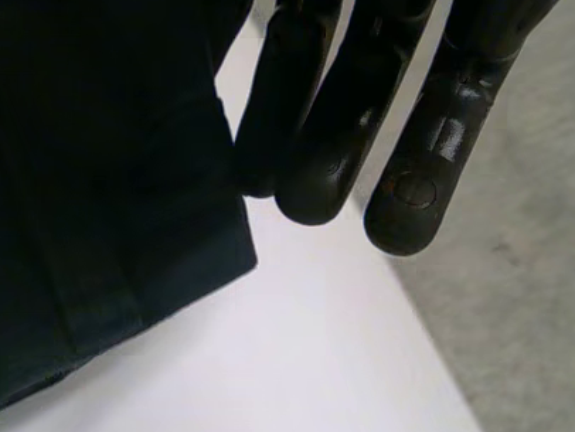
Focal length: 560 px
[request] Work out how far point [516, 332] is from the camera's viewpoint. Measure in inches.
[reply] 22.6 inches
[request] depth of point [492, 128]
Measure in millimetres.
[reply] 547 millimetres
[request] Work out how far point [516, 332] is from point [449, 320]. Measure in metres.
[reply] 0.063 metres
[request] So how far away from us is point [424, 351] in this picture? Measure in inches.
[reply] 22.6 inches
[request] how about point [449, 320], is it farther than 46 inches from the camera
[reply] no
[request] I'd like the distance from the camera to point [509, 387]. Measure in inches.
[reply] 23.1 inches
